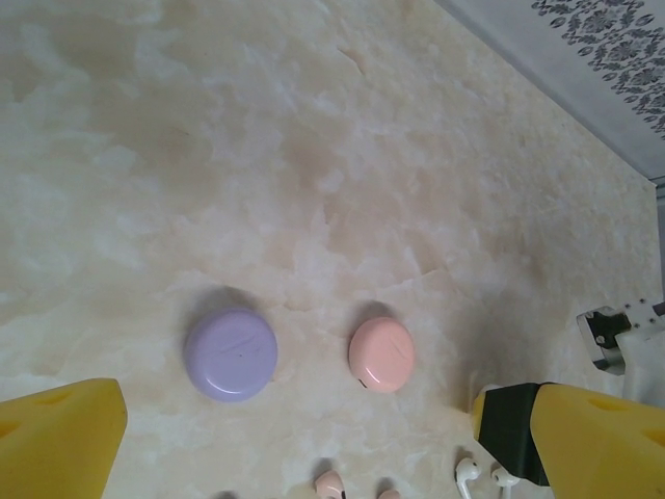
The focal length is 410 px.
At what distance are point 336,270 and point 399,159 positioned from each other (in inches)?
4.42

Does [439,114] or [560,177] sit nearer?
[439,114]

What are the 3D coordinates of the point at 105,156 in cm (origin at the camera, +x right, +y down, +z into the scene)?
(-11.2, -4.9, 20.7)

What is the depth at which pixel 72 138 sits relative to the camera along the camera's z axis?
7.85 inches

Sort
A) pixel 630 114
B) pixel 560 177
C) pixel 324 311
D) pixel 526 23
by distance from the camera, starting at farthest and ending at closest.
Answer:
pixel 630 114 > pixel 560 177 > pixel 526 23 > pixel 324 311

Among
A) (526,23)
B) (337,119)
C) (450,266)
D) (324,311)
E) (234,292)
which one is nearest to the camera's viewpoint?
(234,292)

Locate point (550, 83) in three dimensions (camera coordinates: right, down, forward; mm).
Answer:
(277, -209, 499)

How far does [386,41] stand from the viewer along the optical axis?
1.104 feet

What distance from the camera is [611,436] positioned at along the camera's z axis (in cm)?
6.9

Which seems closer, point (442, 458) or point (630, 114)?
point (442, 458)

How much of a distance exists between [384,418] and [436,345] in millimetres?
73

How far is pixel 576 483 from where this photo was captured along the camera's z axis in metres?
0.079

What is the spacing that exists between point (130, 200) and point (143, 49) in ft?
0.285

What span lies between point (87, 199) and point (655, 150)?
74.7 centimetres

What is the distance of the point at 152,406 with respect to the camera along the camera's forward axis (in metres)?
0.203

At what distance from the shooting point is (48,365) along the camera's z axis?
182 mm

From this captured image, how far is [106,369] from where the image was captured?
0.194 metres

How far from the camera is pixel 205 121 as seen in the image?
0.239 m

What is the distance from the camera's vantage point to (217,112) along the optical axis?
0.801ft

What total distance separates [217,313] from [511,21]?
439 millimetres

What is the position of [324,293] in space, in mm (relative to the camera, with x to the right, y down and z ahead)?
(-1, 27, 269)

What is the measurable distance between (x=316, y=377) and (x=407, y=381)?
8.0 cm
